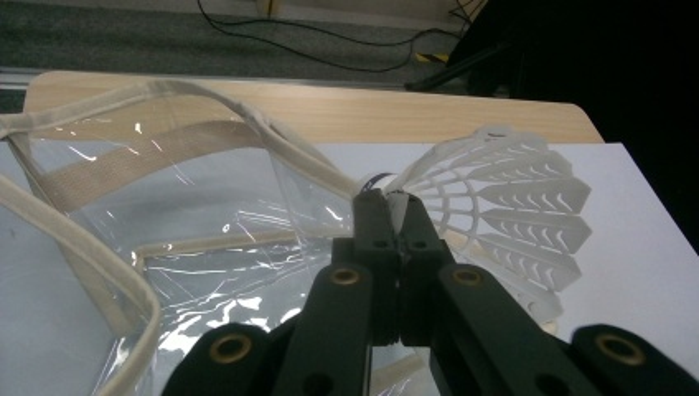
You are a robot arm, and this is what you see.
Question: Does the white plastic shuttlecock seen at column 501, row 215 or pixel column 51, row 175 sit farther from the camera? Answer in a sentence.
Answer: As for the white plastic shuttlecock seen at column 501, row 215 and pixel column 51, row 175, the farther away is pixel column 51, row 175.

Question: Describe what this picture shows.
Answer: A black gripper holds a white shuttlecock next to a clear plastic bag with beige trim on a table partly covered by a white sheet.

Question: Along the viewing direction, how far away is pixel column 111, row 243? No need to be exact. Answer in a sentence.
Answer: Along the camera's viewing axis, pixel column 111, row 243 is 278 millimetres out.

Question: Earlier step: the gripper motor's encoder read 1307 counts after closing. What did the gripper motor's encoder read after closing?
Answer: It read 1307 counts.

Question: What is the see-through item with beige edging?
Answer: It is a clear plastic bag or pouch.

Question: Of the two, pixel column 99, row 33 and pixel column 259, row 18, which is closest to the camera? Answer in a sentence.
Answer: Measured from the camera, the closer of pixel column 99, row 33 and pixel column 259, row 18 is pixel column 99, row 33.

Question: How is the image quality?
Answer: Somewhat grainy, with bright glare on the plastic.

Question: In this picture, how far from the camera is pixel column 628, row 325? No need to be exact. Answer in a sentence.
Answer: From the lens, pixel column 628, row 325 is about 409 millimetres away.

